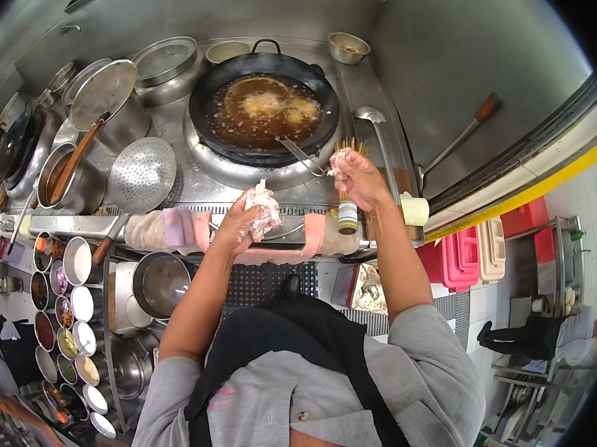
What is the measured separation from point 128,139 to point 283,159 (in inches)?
23.25

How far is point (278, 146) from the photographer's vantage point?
61.0 centimetres

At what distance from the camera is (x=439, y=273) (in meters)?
0.93

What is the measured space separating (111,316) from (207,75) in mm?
1475

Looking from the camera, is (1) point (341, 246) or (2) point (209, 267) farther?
(1) point (341, 246)

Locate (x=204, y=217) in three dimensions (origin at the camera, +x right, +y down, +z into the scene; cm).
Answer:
(-23.9, -1.7, 55.3)

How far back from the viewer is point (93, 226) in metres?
0.50

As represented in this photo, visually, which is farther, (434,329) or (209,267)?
(209,267)

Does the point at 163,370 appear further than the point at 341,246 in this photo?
No

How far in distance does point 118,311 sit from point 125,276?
21.7 cm

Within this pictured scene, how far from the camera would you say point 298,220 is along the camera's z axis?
631 millimetres

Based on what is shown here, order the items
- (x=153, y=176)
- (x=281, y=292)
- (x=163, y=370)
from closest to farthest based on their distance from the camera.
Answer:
1. (x=163, y=370)
2. (x=153, y=176)
3. (x=281, y=292)

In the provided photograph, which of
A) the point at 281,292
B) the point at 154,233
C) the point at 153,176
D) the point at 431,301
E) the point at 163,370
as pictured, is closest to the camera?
the point at 163,370

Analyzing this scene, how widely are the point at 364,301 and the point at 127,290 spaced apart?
4.163 ft

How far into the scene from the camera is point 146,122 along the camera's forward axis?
658 mm

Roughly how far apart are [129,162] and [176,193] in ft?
0.70

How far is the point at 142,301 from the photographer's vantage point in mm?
689

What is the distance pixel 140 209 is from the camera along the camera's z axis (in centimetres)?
57.3

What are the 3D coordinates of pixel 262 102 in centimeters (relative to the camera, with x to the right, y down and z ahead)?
(-10.4, -37.5, 63.2)

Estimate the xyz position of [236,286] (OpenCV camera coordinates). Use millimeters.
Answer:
(-355, 363, 1253)

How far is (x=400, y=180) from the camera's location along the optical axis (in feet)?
2.26

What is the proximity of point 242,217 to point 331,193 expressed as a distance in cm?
38.2

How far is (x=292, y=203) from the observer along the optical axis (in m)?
0.70
